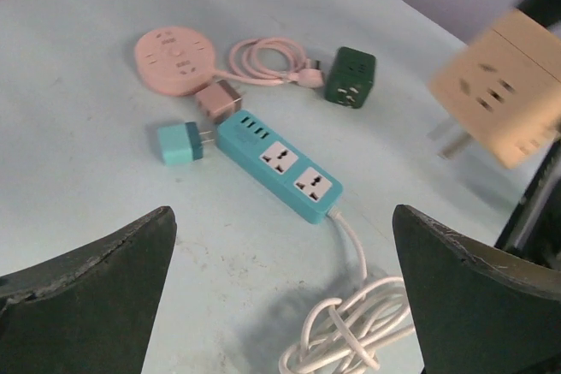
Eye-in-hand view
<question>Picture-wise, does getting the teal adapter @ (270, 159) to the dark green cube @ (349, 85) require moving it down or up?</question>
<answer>up</answer>
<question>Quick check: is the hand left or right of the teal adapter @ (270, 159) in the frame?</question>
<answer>right</answer>
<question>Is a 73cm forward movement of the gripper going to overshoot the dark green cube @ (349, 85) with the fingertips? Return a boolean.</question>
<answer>True</answer>
